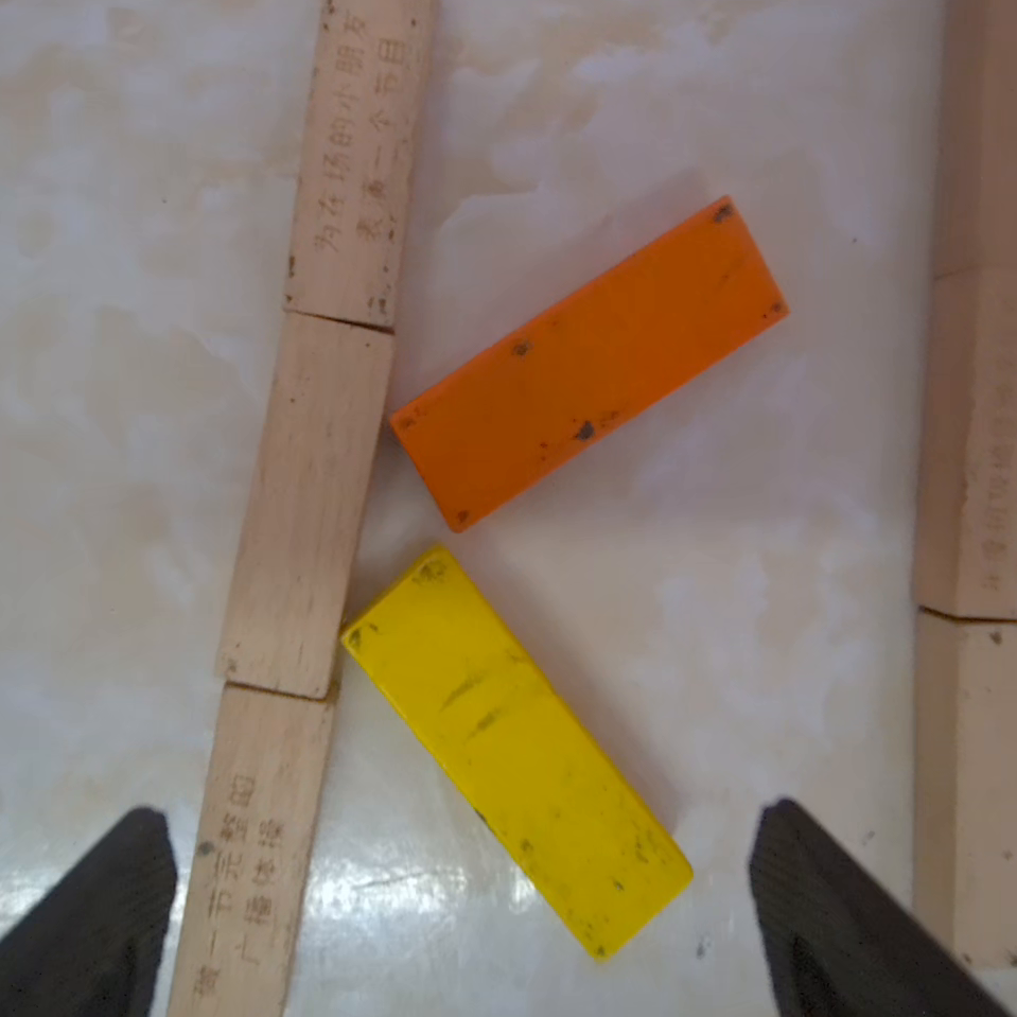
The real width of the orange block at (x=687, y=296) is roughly 2.8 cm.
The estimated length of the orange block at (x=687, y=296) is 8.8 cm.
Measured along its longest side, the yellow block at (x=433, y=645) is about 9.1 cm.
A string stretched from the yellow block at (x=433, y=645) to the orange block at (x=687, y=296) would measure 9.1 cm.
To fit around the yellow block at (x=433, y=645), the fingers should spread 2.9 cm.
